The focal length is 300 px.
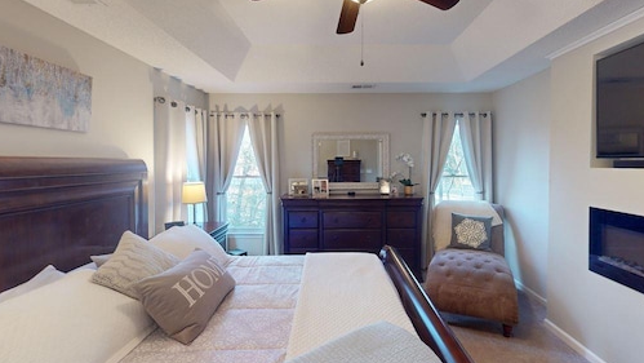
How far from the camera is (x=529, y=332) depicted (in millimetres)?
2513

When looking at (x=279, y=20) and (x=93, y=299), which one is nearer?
(x=93, y=299)

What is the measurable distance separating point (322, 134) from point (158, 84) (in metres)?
1.92

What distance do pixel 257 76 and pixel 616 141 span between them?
3198mm

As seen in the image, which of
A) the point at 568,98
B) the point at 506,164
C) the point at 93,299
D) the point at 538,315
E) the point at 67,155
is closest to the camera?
the point at 93,299

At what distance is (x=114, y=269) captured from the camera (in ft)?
5.06

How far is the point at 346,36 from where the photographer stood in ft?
9.61

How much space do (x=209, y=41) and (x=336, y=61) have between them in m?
1.30

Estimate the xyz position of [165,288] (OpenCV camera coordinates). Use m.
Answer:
(-0.72, 0.49, 1.46)

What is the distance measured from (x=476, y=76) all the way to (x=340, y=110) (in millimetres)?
1692

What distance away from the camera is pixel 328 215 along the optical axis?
3.60 m

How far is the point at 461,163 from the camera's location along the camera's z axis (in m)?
3.89

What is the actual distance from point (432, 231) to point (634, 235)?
1.88 meters

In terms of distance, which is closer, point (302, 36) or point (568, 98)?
point (568, 98)

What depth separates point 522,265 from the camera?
10.9 ft

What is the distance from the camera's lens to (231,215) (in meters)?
4.13

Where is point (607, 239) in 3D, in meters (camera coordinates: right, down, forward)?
(2.04, 0.41, 2.02)

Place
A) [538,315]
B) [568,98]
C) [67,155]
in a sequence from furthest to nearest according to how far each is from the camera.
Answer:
[538,315], [568,98], [67,155]

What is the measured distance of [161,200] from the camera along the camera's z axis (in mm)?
2943

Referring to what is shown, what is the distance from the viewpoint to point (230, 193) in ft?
13.5

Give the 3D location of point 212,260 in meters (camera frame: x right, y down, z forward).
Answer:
(-0.64, 0.46, 1.85)

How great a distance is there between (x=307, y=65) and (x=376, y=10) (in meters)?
1.03

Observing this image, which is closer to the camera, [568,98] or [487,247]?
[568,98]
